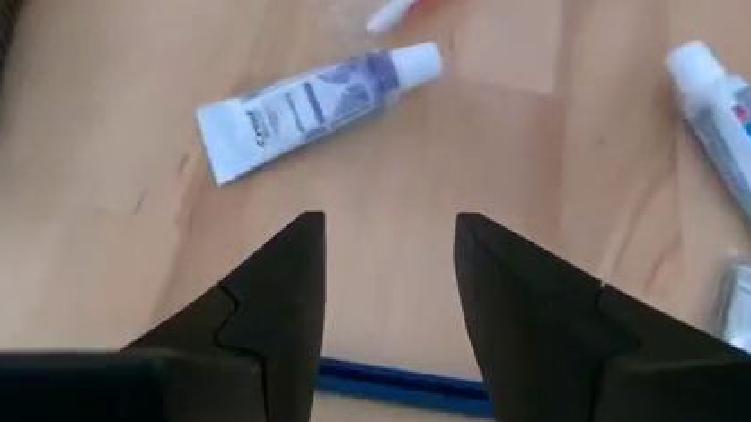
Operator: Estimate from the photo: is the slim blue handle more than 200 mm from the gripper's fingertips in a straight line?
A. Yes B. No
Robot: B.
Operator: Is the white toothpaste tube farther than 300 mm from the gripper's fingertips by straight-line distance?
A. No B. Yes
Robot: A.
